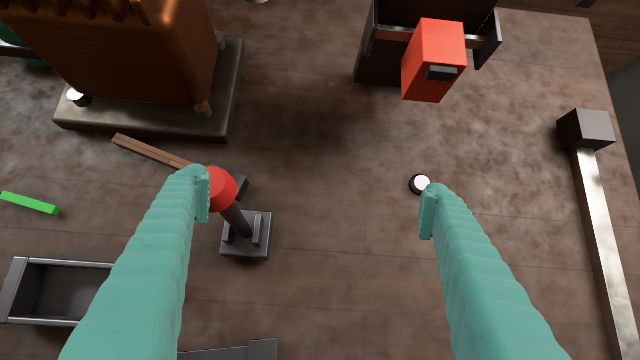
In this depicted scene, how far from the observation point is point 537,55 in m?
0.982

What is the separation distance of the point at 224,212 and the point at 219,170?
98 mm

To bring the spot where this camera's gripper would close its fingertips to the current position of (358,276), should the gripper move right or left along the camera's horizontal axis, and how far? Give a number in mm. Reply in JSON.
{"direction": "right", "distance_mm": 90}

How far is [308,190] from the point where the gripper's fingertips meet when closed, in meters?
0.481

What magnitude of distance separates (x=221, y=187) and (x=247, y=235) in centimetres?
30.1

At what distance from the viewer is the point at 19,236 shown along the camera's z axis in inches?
27.44

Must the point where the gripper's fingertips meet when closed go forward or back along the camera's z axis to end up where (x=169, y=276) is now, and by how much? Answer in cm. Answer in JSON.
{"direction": "back", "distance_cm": 19.3}

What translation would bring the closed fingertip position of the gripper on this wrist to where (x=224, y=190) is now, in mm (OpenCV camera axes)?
(-107, -5, 73)

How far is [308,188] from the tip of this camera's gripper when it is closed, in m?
0.483

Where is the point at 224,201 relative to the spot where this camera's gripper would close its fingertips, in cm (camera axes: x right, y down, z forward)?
(-11.0, 0.9, 8.1)

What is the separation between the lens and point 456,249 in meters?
0.157

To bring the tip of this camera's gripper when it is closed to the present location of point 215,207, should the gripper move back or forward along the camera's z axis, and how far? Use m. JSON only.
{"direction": "forward", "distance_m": 0.081}

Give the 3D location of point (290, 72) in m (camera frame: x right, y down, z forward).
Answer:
(-0.081, -0.296, 0.891)

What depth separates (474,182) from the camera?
82.5 centimetres

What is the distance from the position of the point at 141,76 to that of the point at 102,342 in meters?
0.706

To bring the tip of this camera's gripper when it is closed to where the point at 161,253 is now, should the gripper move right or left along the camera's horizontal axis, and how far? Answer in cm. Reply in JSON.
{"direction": "left", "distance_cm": 5.6}

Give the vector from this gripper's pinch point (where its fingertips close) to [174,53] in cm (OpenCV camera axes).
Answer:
(-26.2, -24.8, 28.7)

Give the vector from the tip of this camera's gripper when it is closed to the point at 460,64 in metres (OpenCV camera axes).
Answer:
(0.250, -0.219, 0.264)

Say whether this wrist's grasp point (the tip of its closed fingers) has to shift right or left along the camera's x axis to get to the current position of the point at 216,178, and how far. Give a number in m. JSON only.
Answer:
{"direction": "left", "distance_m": 0.116}

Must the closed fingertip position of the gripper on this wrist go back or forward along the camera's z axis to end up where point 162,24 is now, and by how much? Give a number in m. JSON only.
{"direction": "forward", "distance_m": 0.231}
